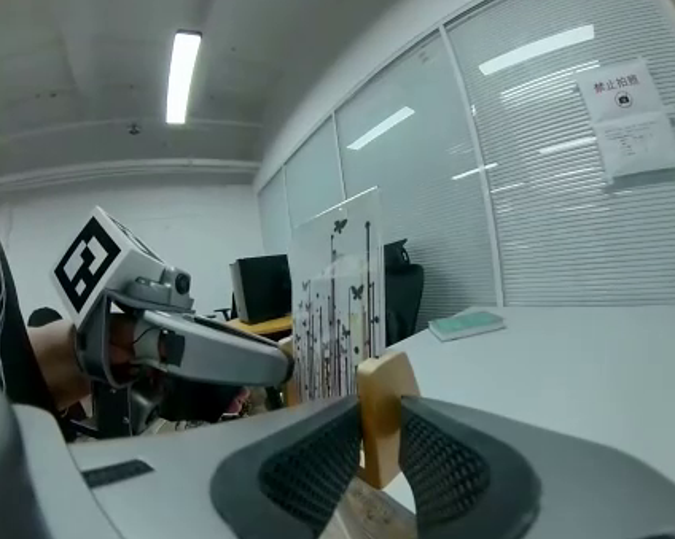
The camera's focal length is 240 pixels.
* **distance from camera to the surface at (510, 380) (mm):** 413
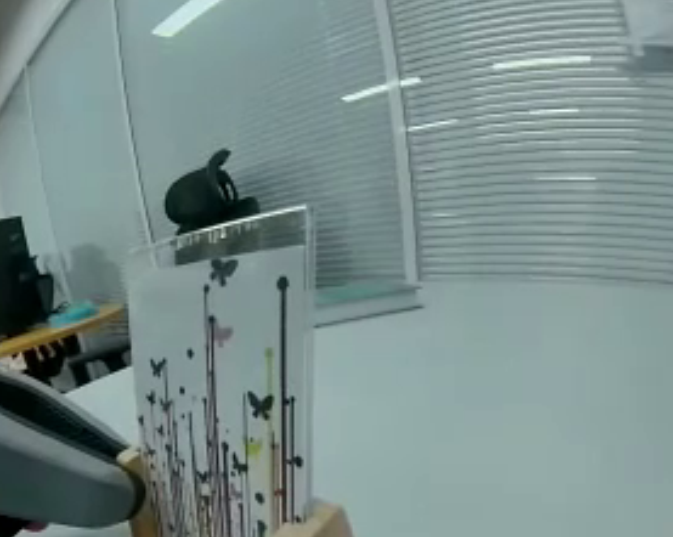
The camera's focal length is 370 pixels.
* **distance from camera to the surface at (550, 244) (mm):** 810
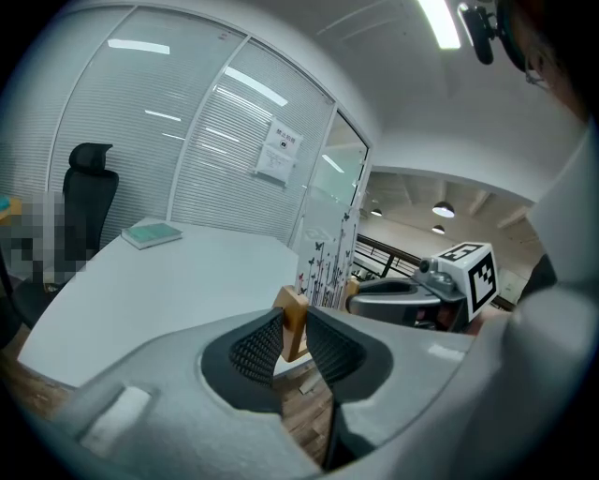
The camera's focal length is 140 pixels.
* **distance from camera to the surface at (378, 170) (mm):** 2043
